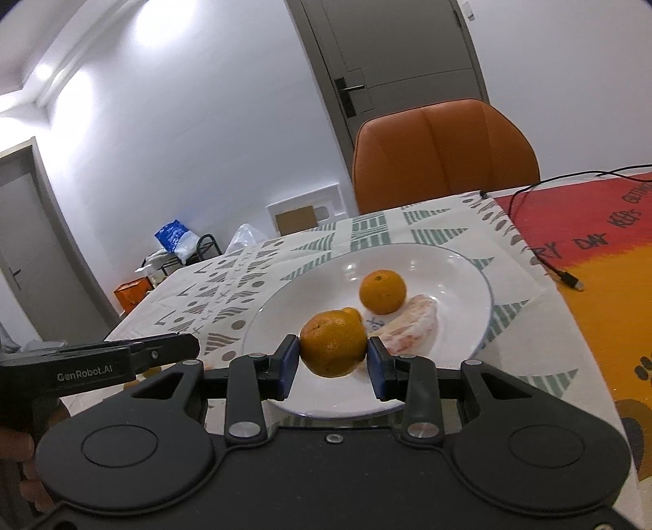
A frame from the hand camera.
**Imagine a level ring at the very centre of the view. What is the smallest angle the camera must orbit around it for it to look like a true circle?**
64 degrees.

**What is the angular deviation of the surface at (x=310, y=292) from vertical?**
50 degrees.

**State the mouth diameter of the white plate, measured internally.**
18.9 centimeters.

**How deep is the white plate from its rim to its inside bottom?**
3.3 centimeters.

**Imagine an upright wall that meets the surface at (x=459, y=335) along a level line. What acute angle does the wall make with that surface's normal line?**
40 degrees.

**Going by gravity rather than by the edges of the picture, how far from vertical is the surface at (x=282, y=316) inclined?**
47 degrees.

